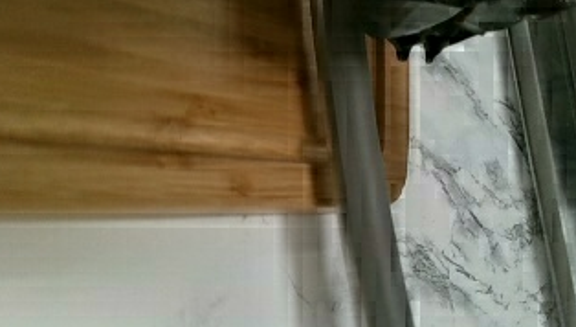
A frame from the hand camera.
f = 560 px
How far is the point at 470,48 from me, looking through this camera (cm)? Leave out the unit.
30.4
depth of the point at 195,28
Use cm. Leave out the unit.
16.6
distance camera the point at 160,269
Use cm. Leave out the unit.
16.6
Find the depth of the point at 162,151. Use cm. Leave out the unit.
15.2
